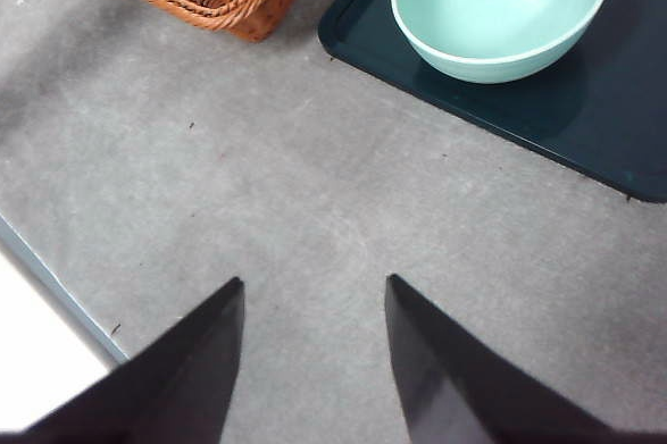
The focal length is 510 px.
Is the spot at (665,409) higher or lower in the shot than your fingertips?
lower
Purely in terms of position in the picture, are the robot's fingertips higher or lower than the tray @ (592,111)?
lower
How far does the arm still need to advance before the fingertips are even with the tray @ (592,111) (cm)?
around 19.4 cm
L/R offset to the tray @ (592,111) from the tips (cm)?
16.6 cm right
